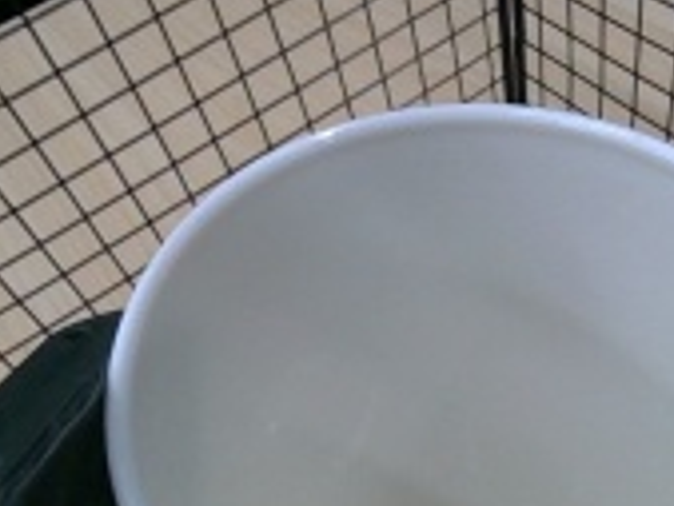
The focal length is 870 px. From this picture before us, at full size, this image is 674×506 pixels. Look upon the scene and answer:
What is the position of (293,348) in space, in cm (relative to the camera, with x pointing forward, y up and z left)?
(9.6, -1.1, 0.5)

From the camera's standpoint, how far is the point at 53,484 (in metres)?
0.07

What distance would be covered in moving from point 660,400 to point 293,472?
44mm

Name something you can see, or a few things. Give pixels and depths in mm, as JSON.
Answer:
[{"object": "empty cup", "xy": [500, 432], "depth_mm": 121}]

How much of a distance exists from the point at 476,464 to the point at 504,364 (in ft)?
0.07

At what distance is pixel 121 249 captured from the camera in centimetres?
35.6

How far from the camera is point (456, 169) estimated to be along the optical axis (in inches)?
3.47

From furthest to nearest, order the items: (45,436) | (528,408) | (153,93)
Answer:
(153,93)
(528,408)
(45,436)

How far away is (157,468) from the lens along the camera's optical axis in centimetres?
7.6

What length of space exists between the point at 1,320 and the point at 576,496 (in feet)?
0.92

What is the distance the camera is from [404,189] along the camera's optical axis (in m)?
0.09

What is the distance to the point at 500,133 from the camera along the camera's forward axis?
0.09 metres

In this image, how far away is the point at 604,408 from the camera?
10.6cm

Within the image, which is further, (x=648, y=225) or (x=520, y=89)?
(x=520, y=89)

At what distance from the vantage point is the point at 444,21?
0.41 metres

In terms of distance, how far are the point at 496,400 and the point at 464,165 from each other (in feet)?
0.14

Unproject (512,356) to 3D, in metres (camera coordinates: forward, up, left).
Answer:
(0.109, -0.013, -0.022)

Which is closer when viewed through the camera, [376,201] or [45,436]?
[45,436]
